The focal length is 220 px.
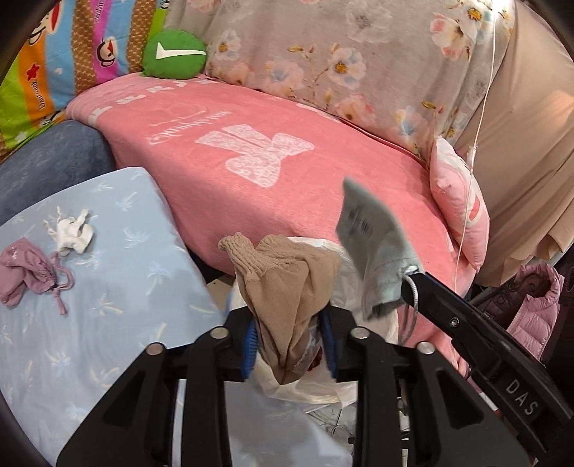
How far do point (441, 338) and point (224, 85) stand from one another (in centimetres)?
117.5

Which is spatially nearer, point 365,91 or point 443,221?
point 443,221

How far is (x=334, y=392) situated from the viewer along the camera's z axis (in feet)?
0.72

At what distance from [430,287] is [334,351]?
2.59 inches

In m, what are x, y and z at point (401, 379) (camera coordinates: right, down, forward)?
(0.041, 0.054, 0.062)

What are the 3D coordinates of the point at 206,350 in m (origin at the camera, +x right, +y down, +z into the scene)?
(-0.030, 0.040, 0.066)

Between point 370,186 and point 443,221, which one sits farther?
point 443,221

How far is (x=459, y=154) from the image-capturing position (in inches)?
25.85

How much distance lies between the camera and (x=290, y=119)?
0.66 meters

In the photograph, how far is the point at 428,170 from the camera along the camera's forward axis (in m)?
0.77

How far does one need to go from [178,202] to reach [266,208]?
0.695 feet

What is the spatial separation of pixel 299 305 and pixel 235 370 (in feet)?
0.12

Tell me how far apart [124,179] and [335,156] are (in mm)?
523

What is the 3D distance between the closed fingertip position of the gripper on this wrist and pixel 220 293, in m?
0.41

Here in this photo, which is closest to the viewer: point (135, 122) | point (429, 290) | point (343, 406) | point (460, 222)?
point (429, 290)

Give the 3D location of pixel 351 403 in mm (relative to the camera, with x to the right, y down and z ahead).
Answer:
(73, 209, 208)

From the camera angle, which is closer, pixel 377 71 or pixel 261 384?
pixel 261 384

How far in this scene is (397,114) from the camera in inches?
27.75

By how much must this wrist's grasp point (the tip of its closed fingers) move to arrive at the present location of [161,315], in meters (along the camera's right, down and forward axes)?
(-0.162, 0.066, 0.097)

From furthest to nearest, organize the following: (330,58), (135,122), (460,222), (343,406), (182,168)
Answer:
1. (330,58)
2. (460,222)
3. (135,122)
4. (182,168)
5. (343,406)

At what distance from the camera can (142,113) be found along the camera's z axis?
455 mm

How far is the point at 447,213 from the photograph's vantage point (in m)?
0.55

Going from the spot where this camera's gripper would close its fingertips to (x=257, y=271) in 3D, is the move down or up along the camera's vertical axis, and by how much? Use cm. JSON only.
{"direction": "up", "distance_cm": 1.9}

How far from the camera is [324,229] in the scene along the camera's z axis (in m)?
0.37

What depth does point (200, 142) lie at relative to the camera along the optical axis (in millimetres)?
422

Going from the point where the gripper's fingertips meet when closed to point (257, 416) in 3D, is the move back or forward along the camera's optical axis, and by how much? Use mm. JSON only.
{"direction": "forward", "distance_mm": 54}

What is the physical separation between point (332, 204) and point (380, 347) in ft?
1.22
